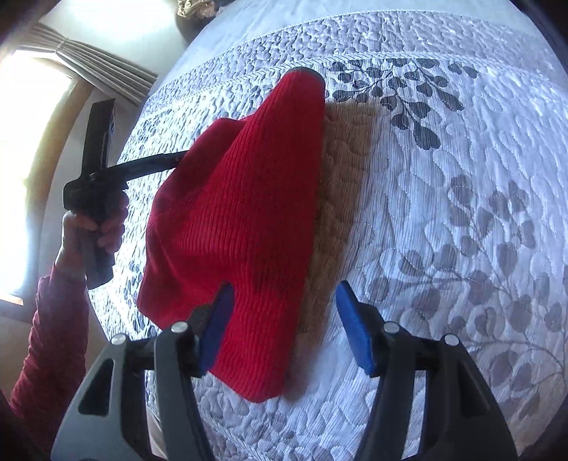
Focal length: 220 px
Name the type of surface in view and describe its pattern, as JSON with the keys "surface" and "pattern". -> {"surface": "fabric bed cover", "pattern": "leaves"}
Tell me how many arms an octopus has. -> Eight arms
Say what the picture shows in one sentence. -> A person's hand holds a black gripper device near a crumpled dark red garment on a grey and white leaf-patterned cover, with black gripper fingers at the bottom of the view.
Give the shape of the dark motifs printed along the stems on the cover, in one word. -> Oval
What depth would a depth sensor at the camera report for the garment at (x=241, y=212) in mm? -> 155
